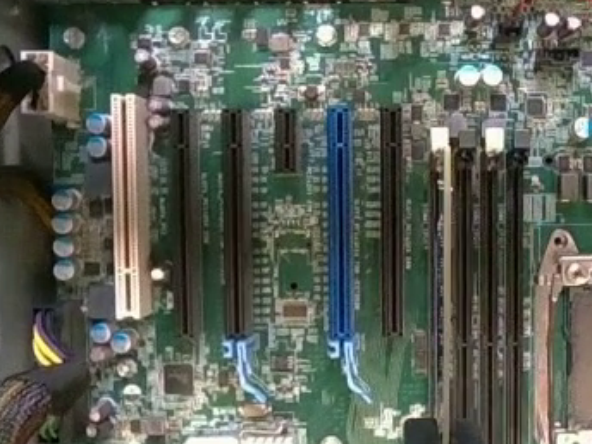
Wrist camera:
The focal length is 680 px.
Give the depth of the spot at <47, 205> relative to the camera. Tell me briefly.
The estimated depth of the spot at <47, 205> from the camera is 27.9 cm.
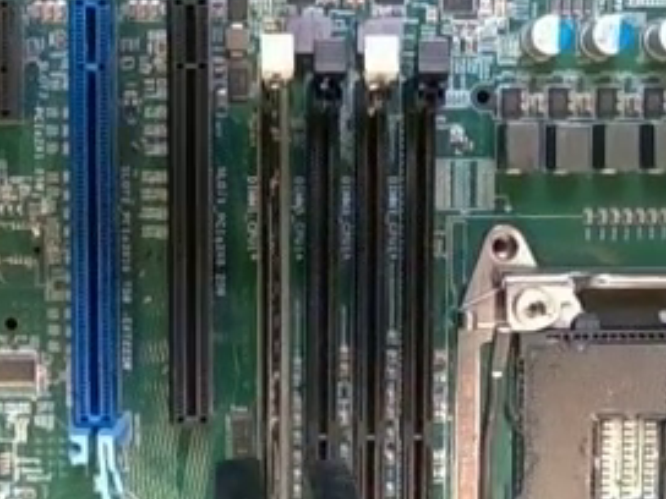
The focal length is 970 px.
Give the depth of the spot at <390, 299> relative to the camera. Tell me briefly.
The estimated depth of the spot at <390, 299> from the camera is 21.1 cm.
